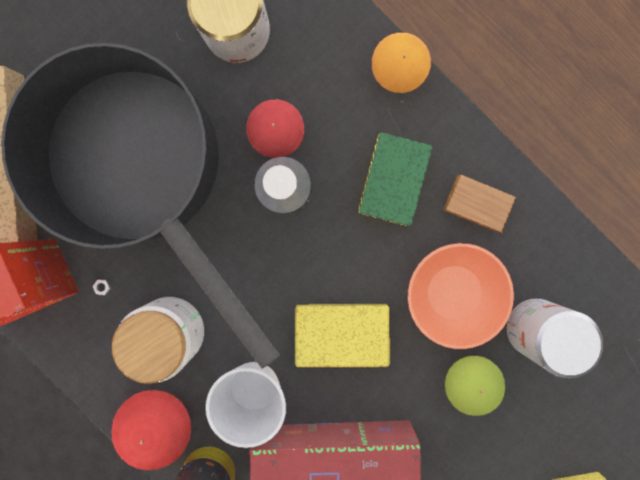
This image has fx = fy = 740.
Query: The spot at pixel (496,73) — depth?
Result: 175.9 centimeters.
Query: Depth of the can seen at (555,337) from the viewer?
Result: 72.2 centimeters.
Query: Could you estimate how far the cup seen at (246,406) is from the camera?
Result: 84.2 centimeters.
